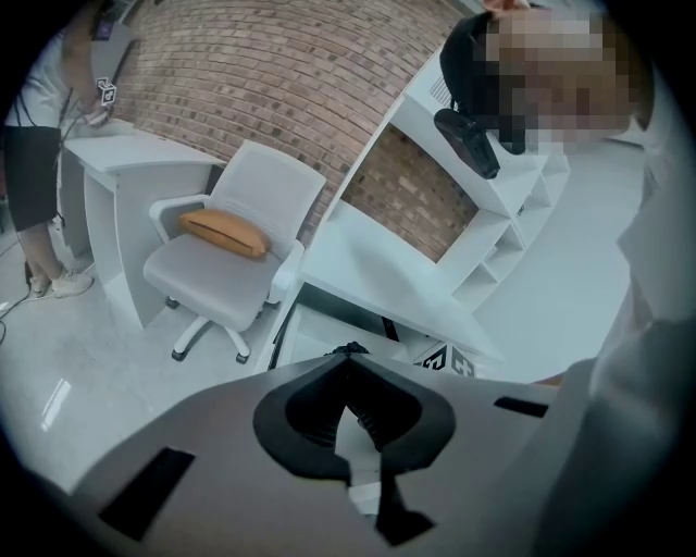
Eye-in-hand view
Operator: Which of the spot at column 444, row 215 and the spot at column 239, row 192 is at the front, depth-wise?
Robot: spot at column 239, row 192
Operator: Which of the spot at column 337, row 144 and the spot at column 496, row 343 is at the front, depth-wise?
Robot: spot at column 337, row 144
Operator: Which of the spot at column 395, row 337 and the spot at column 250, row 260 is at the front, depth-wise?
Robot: spot at column 395, row 337
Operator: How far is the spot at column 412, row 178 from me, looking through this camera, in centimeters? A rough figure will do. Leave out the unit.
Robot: 73
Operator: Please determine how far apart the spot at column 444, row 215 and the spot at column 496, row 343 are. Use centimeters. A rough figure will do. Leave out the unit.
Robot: 83
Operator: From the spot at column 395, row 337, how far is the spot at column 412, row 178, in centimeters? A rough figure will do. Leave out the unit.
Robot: 76
